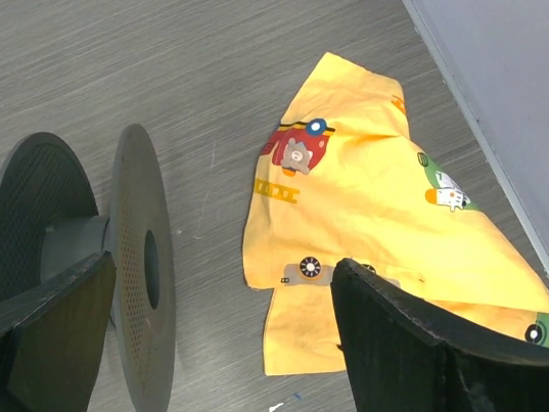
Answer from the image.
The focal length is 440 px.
Find the distance between the surface at 103,265 and the camera. Answer in centimeters.

The surface at 103,265 is at a depth of 13.7 cm.

Hey, which is nearer the camera, the surface at 438,28 or the surface at 332,209?

From the camera's viewpoint, the closer of the surface at 438,28 and the surface at 332,209 is the surface at 332,209.

The surface at 438,28 is how far from the surface at 503,18 in centimeters?

The estimated distance from the surface at 438,28 to the surface at 503,18 is 7.0 cm.

